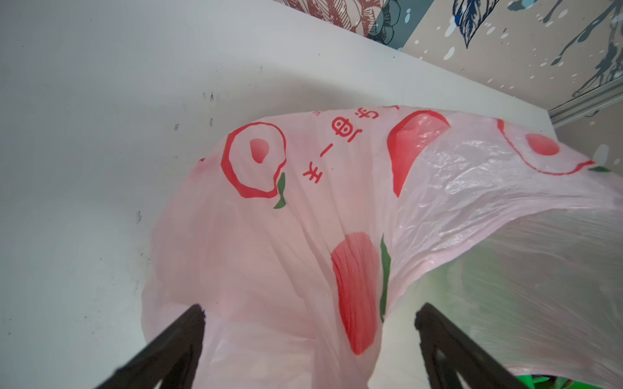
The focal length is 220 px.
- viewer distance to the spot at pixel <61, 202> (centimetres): 21
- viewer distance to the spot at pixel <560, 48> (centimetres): 49
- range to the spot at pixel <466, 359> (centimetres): 7
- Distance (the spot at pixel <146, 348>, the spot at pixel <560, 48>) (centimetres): 82
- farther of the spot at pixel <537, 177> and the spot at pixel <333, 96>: spot at pixel <333, 96>
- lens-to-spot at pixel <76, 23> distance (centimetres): 26
